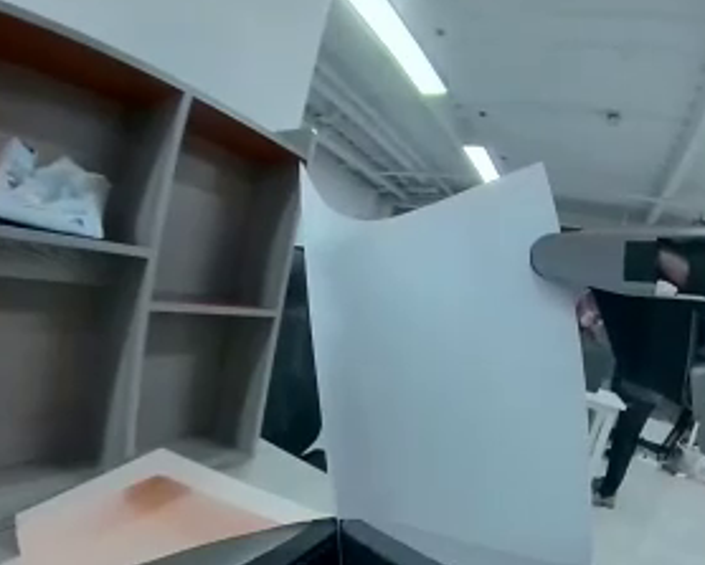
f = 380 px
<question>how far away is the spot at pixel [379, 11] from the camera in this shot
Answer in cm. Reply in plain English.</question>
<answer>The z-distance from the camera to the spot at pixel [379, 11] is 173.6cm.</answer>
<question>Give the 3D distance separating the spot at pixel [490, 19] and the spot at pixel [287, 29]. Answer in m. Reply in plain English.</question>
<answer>The direct distance between the spot at pixel [490, 19] and the spot at pixel [287, 29] works out to 2.039m.</answer>
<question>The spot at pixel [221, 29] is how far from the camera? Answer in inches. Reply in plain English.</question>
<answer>Along the camera's viewing axis, the spot at pixel [221, 29] is 23.3in out.</answer>
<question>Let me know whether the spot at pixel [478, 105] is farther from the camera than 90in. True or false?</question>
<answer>True.</answer>
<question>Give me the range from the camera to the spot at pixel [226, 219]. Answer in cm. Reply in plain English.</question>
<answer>Relative to the camera, the spot at pixel [226, 219] sits at a depth of 68.9cm.</answer>
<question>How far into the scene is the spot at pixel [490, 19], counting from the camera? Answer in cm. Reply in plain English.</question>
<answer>Looking through the camera, the spot at pixel [490, 19] is about 211.6cm away.</answer>
